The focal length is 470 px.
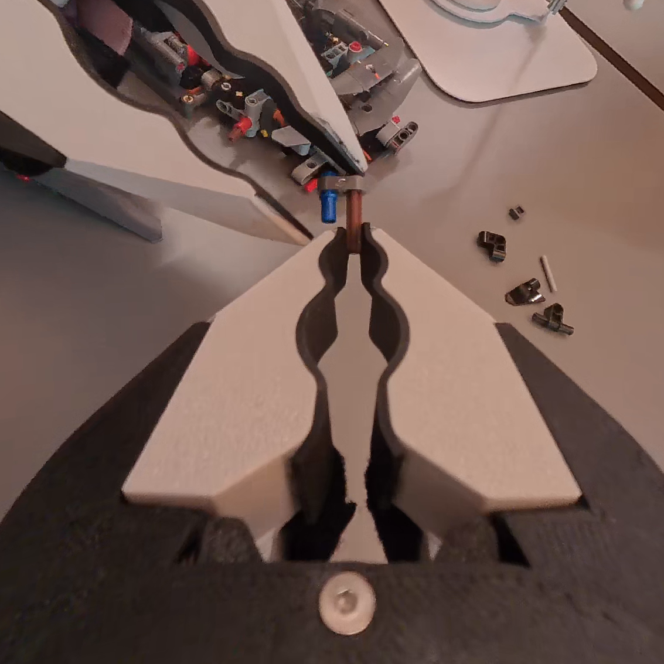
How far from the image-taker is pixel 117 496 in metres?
0.068

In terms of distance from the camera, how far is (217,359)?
3.44 inches

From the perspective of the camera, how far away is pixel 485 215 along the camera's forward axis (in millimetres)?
285

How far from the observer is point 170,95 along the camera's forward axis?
0.838ft

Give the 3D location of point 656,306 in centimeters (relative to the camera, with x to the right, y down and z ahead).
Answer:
(20.5, -1.7, 28.7)

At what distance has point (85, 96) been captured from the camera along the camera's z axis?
0.107 meters

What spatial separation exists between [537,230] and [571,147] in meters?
0.090

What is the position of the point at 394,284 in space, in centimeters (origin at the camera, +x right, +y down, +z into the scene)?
(1.4, -1.1, 10.5)

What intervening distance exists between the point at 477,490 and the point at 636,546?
0.064 ft

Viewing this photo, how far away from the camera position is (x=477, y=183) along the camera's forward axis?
0.960ft

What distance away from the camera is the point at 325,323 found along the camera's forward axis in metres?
0.104

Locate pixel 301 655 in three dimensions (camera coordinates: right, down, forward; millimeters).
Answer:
(-3, 31, 50)

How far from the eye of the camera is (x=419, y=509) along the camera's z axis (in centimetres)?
7.5

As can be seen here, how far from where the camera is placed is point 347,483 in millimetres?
215
